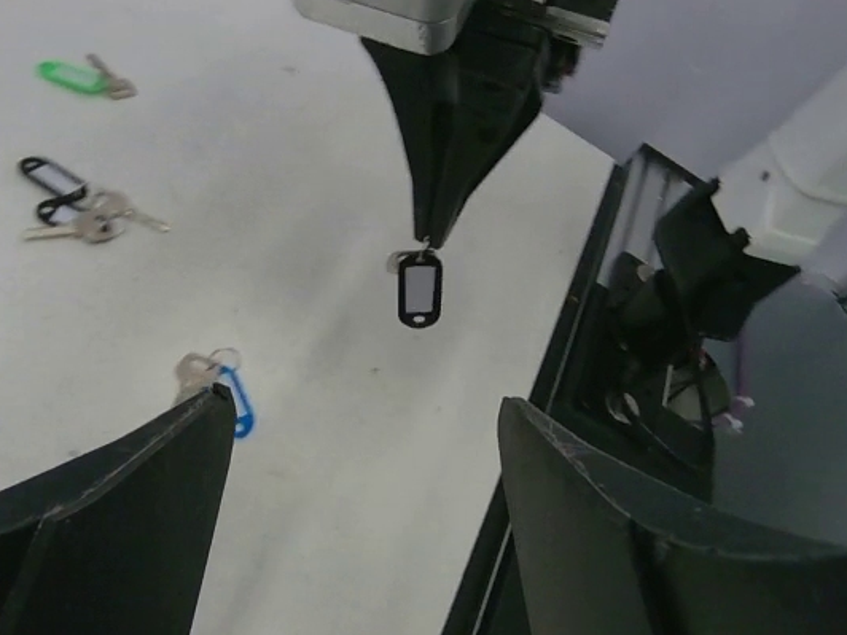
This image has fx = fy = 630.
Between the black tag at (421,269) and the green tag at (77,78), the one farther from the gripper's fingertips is the green tag.
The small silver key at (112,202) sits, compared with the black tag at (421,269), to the left in the photo.
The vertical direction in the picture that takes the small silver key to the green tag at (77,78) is up.
